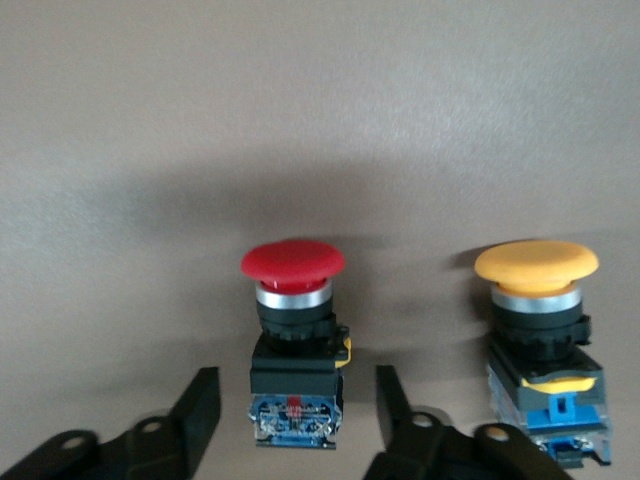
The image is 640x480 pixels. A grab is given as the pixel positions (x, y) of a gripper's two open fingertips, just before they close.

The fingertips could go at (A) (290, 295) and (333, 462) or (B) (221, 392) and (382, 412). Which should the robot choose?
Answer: B

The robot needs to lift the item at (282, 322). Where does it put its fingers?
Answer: [[235, 336], [375, 335]]

